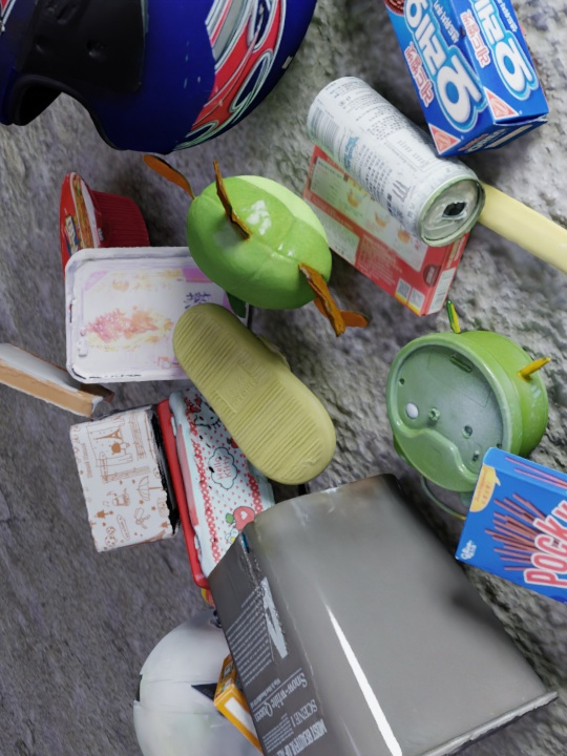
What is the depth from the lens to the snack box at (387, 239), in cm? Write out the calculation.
Edge pixels: (302, 191), (452, 282)
Real size across the line of sight: about 13.6 cm
Size in pixels = sqrt((452 - 302)^2 + (282 - 191)^2) = 175 px
Focal length: about 960 px
Depth = focal length * real size / size in pixels = 960 * 13.6 / 175 = 74.6 cm
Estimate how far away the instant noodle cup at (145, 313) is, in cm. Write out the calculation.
Edge pixels: (64, 308), (231, 308)
Real size across the line of sight: about 15.9 cm
Size in pixels = 231 - 64 = 167 px
Depth = focal length * real size / size in pixels = 960 * 15.9 / 167 = 91.4 cm
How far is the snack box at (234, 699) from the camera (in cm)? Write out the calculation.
Edge pixels: (226, 656), (261, 755)
Real size across the line of sight: about 9.7 cm
Size in pixels = sqrt((261 - 226)^2 + (755 - 656)^2) = 105 px
Depth = focal length * real size / size in pixels = 960 * 9.7 / 105 = 88.7 cm
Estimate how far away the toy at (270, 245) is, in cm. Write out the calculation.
Edge pixels: (144, 156), (367, 324)
Real size across the line of sight: about 22.3 cm
Size in pixels = sqrt((367 - 144)^2 + (324 - 156)^2) = 279 px
Depth = focal length * real size / size in pixels = 960 * 22.3 / 279 = 76.7 cm
